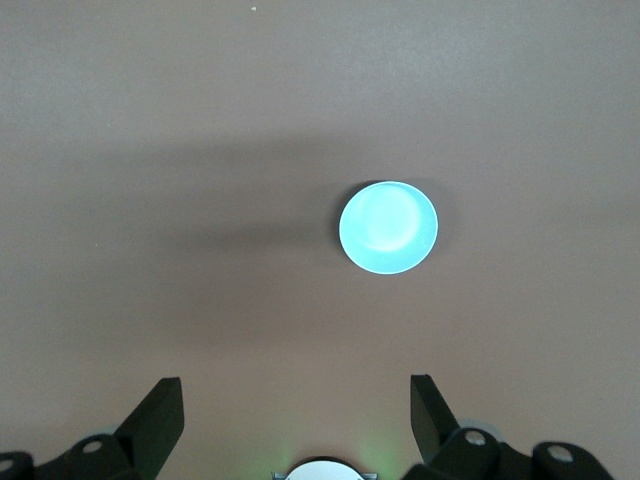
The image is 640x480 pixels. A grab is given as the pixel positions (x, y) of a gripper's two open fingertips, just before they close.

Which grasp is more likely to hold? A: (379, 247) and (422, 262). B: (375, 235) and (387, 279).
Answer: B

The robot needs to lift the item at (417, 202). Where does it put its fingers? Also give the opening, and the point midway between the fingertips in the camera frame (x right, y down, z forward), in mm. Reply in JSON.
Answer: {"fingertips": [[410, 218], [439, 208]], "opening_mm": 39, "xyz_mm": [133, -37, 501]}

